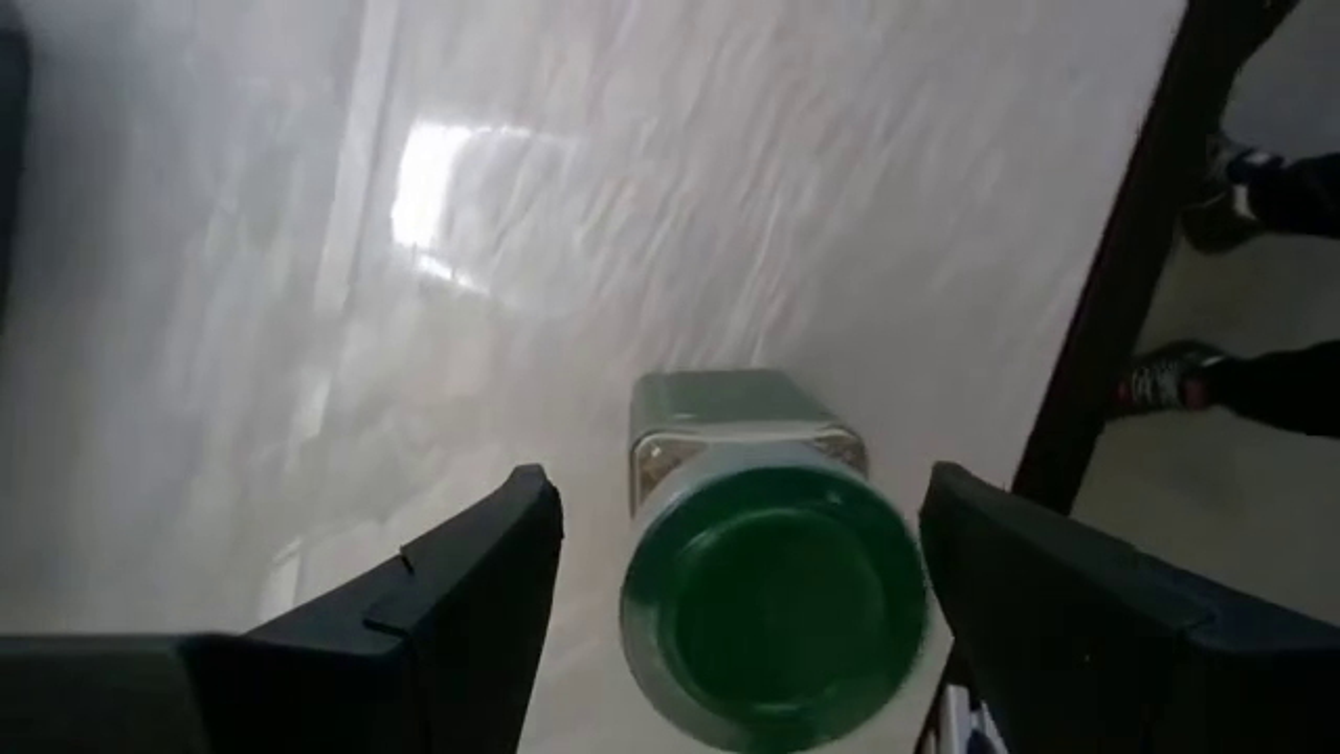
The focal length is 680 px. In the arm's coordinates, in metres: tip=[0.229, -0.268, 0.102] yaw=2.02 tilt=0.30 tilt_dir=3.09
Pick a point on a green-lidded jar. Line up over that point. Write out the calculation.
Green-lidded jar: at (765, 570)
Going straight down, the gripper lands at: (738, 502)
Offset right in the image ≈ 0.000 m
Offset up in the image ≈ -0.004 m
Image right, in the arm's axes = (cos(yaw), sin(yaw)) = (cos(2.02), sin(2.02)) = (-0.434, 0.901)
Image up, in the arm's axes = (-sin(yaw), cos(yaw)) = (-0.901, -0.434)
Move = offset right · image right + offset up · image up = 0.000 · (-0.434, 0.901) + (-0.004) · (-0.901, -0.434) = (0.004, 0.002) m
Target = tip + move = (0.229, -0.268) + (0.004, 0.002) = (0.233, -0.266) m
Distance to move = √(0.004² + 0.002²) = 0.004 m
Lined up already (within 0.02 m)? 0.004 < 0.02, so yes
